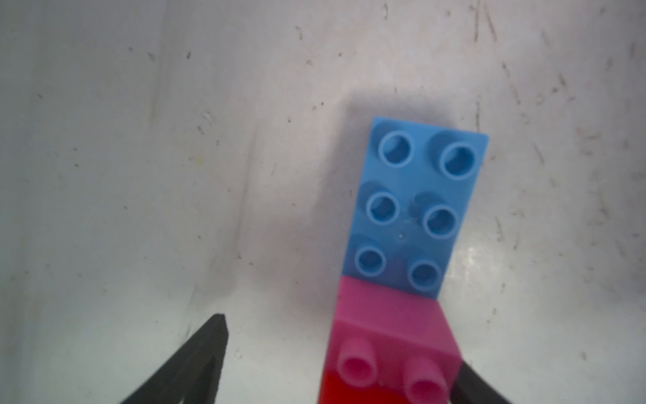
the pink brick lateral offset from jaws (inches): 0.8 right
